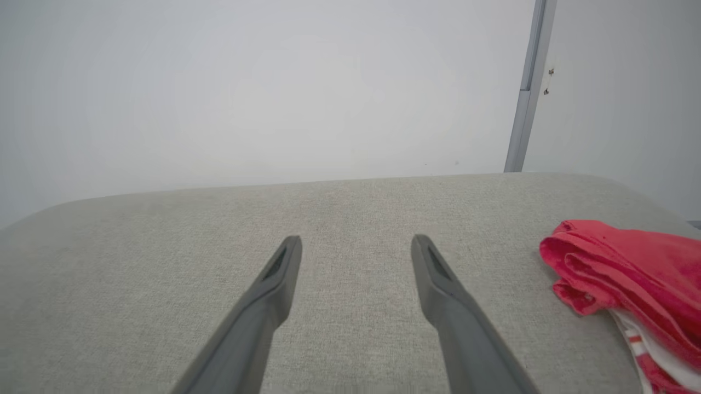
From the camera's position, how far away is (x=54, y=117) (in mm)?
593

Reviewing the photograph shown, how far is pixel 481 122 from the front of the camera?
1.833ft

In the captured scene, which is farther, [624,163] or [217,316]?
[624,163]

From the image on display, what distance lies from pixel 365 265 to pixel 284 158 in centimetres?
43.0

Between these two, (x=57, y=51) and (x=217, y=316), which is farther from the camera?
(x=57, y=51)

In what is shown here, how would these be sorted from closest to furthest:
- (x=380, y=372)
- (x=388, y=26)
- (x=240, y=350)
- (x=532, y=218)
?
(x=240, y=350)
(x=380, y=372)
(x=532, y=218)
(x=388, y=26)

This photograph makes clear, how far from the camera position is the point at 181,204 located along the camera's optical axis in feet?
1.41

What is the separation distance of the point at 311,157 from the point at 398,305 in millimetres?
458

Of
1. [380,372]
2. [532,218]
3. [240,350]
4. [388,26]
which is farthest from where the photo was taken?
[388,26]

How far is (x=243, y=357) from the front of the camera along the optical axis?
6.1 cm

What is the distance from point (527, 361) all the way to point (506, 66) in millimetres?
522

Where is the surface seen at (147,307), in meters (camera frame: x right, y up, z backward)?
(-0.184, -0.102, -0.241)

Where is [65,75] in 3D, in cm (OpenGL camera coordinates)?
(-60.4, 25.7, -54.2)

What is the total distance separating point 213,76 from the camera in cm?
53.9

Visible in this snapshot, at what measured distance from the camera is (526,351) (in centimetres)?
17.5

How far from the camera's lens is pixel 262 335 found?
69 mm

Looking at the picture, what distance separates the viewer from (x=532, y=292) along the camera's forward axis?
21.2 centimetres

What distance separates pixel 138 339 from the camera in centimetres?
21.5

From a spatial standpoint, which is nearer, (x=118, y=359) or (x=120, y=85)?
(x=118, y=359)

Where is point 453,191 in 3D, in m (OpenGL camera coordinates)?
(0.141, 0.006, -0.363)

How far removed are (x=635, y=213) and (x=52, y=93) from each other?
105.9cm

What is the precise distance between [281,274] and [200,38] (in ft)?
1.94

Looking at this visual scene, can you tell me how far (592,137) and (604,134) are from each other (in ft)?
0.08
